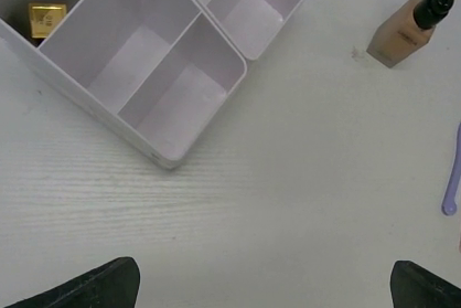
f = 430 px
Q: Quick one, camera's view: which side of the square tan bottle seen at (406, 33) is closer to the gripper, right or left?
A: left
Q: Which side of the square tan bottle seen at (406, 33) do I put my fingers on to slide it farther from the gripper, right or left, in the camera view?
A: left
